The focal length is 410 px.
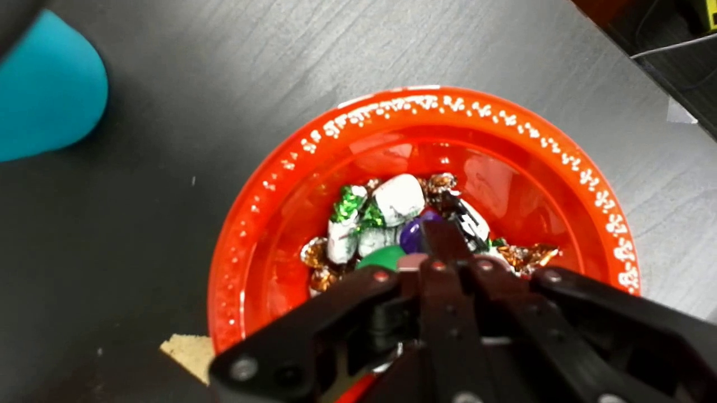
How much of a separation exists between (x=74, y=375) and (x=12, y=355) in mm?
32

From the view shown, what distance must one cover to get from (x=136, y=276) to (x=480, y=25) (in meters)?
0.21

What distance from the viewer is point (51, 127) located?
0.552 feet

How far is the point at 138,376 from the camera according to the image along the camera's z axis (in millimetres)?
212

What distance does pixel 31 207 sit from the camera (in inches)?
8.03

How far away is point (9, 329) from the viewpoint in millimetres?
208

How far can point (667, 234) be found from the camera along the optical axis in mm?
218

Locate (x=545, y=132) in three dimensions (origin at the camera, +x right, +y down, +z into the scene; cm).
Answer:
(7.1, -2.7, 15.8)

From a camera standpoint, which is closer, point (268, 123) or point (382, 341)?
point (382, 341)

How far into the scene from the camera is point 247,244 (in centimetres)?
15.6

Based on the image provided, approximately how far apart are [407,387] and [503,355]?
0.080 feet

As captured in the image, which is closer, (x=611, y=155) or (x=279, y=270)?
(x=279, y=270)

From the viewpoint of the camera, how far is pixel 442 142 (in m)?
0.17

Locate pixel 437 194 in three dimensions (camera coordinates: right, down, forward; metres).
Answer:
(0.034, -0.004, 0.186)

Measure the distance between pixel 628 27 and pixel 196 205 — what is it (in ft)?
3.72

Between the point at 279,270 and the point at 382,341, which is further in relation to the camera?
the point at 279,270

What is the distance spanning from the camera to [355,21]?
20.4 cm

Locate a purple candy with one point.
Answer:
(413,236)

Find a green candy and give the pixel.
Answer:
[383,256]
